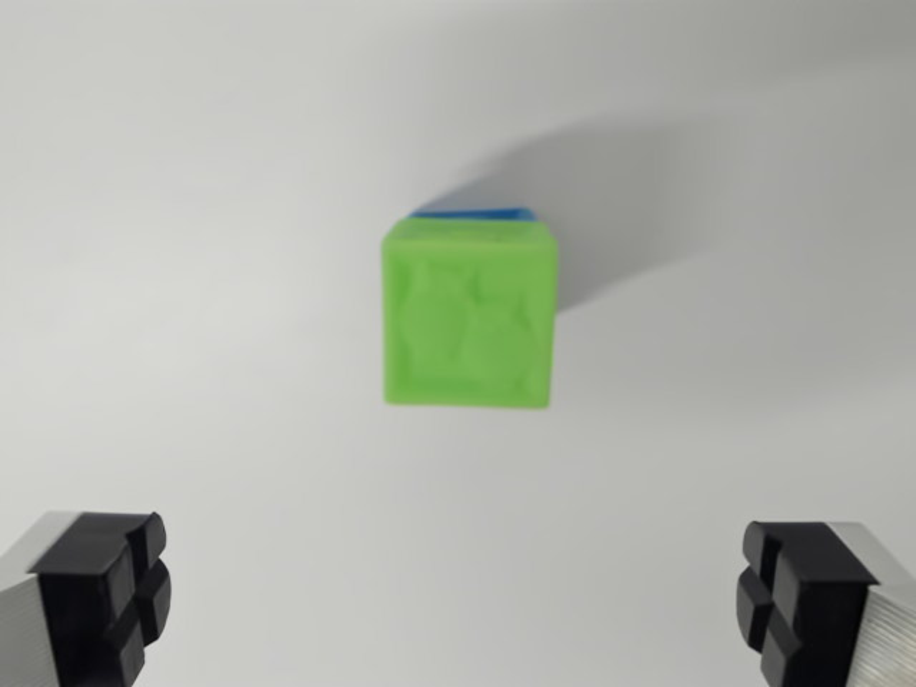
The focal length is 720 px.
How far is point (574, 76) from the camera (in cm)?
30.2
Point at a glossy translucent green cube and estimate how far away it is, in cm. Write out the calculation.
Position in the image: (468, 282)
Edge pixels: (385, 309), (553, 314)
Size in the image = √((553 - 385)² + (314 - 309)²) = 168 px
Physical size ≈ 5.3 cm
Depth = focal length × physical size / size in the image = 720 × 5.3 / 168 = 22.7 cm
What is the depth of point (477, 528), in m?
0.364
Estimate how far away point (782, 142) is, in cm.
30.9
